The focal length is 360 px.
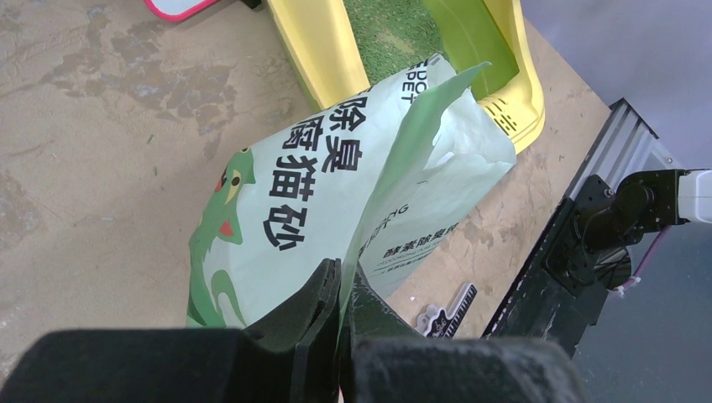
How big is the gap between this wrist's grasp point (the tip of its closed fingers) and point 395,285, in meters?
0.159

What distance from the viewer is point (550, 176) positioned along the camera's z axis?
545 mm

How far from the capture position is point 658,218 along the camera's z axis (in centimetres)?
40.6

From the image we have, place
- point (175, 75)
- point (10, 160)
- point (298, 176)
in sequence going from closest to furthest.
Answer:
point (298, 176)
point (10, 160)
point (175, 75)

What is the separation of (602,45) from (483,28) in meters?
0.284

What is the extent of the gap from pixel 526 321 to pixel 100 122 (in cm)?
52.8

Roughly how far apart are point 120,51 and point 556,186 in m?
0.589

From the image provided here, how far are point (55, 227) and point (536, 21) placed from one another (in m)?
0.752

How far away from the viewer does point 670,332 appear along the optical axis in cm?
53.2

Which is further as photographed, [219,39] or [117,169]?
[219,39]

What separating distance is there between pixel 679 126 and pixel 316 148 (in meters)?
0.716

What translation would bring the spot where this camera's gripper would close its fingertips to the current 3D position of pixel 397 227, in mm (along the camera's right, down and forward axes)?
(30, -12, 70)

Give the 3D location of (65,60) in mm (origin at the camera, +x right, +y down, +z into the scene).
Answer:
(-293, -144, 354)

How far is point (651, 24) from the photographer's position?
1.809 feet

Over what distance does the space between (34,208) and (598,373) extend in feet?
2.139

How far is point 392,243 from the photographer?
230 millimetres

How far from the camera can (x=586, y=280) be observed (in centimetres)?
50.0

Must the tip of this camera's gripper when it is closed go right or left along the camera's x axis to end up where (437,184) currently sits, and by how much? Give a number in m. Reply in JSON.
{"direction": "right", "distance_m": 0.052}

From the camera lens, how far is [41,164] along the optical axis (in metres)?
0.323

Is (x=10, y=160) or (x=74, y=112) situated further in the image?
(x=74, y=112)

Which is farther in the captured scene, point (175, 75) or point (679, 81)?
point (679, 81)

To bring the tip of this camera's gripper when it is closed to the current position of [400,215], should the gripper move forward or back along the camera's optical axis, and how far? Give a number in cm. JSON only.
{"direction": "forward", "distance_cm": 6.2}

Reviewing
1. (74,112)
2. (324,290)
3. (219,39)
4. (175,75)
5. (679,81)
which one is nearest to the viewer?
(324,290)

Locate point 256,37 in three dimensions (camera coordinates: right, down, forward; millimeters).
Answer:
(-127, -203, 434)

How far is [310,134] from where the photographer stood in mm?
226

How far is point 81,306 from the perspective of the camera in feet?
1.001

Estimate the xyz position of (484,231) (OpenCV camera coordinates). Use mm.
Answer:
(161, 35, 475)
